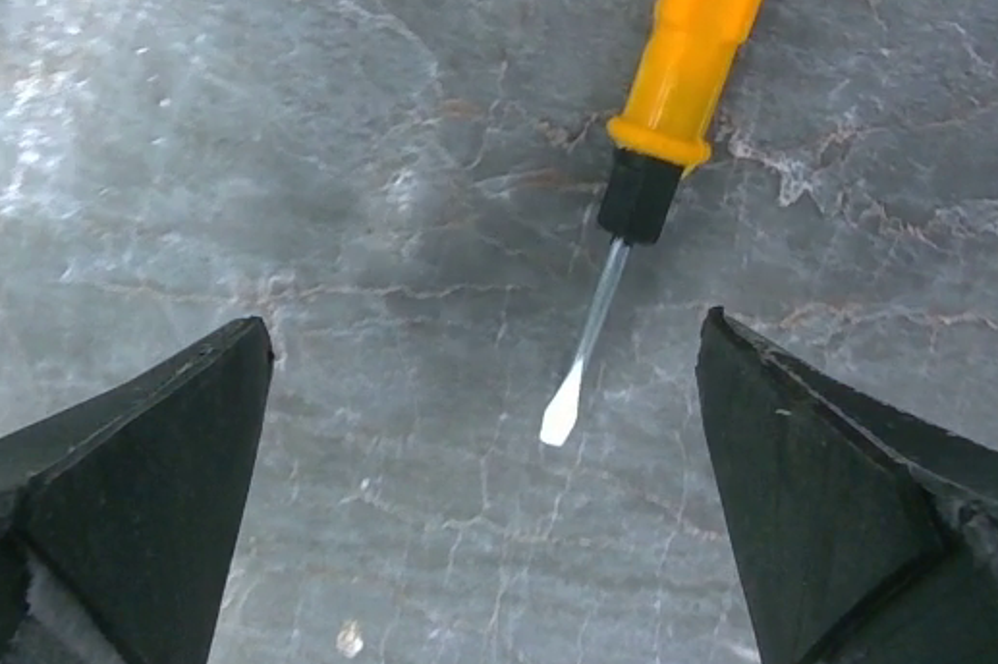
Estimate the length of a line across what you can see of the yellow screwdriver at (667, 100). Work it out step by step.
Real size ≈ 1.5 cm
Edge pixels: (631, 87), (711, 116)
Size in the image = √((711 − 631)² + (116 − 87)²) = 85 px
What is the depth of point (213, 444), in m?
0.118
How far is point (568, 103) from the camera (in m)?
0.163
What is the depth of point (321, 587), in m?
0.201
